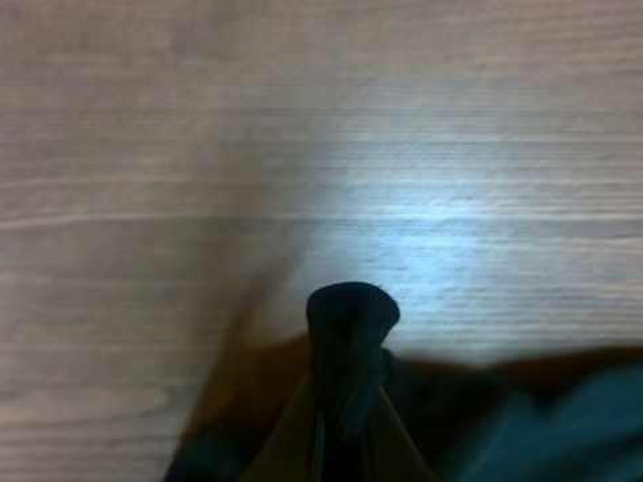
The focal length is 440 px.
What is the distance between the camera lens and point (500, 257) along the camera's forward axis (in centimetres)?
22.9

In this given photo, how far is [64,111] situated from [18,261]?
0.081 meters

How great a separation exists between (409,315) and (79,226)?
0.177m

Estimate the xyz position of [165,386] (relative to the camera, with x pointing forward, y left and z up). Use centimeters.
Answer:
(23.0, 8.0, -7.5)

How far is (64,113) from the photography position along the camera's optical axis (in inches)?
9.13

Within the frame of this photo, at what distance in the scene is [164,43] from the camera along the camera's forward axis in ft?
0.761

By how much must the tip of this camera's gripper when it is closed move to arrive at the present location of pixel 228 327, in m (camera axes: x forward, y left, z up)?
(0.135, 0.053, -0.011)

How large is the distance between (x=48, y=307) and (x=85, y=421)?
6.1cm

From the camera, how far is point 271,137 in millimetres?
231

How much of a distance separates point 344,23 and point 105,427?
0.246 metres

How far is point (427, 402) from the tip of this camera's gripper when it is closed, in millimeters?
150

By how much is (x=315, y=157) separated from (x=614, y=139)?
0.165m

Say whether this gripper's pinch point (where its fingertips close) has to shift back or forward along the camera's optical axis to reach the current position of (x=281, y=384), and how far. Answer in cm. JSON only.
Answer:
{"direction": "forward", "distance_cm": 13.4}

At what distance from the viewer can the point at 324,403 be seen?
7.7cm

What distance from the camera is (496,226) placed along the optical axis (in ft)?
0.753

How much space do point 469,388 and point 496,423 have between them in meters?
0.021

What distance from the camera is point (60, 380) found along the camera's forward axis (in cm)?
23.0

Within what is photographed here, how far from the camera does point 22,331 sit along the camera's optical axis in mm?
231

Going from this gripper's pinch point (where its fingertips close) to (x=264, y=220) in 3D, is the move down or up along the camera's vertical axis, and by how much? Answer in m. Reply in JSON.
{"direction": "up", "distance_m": 0.045}

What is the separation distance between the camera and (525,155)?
0.230 meters

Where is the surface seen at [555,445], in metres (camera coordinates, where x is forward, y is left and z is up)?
(0.223, -0.125, -0.109)

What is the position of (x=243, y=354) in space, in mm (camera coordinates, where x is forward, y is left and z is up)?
(230, 41, -59)
